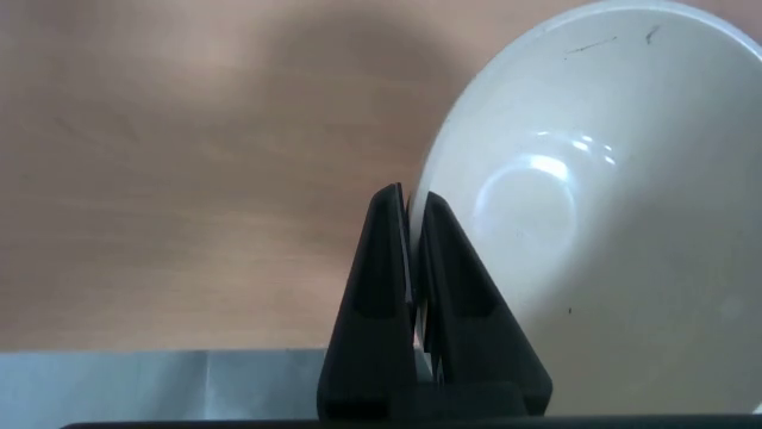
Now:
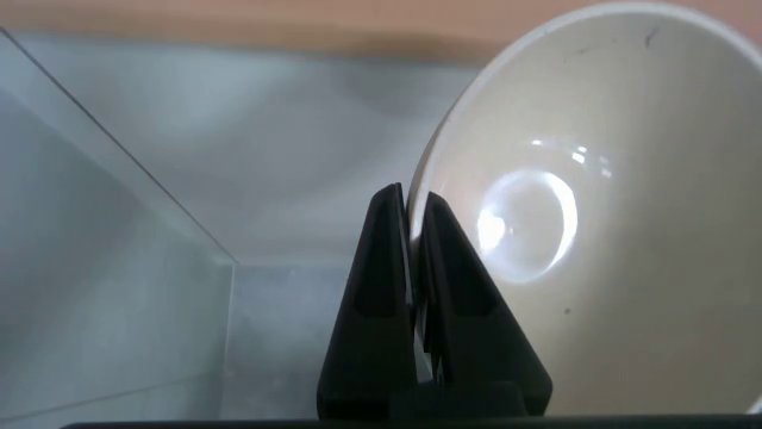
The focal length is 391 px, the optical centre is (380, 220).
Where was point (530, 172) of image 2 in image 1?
moved
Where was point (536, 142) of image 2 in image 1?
moved
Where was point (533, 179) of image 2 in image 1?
moved
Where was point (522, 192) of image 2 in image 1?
moved
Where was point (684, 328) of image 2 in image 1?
out of view
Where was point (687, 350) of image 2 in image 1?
out of view
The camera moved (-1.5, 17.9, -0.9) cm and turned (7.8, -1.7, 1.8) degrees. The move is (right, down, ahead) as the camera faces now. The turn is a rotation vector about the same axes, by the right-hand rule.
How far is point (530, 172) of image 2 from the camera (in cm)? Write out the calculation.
Match in image 1: it moved, so can't triangulate
Estimated depth ≈ 17.8 cm
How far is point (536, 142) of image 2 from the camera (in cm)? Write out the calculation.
Match in image 1: it moved, so can't triangulate
Estimated depth ≈ 17.1 cm
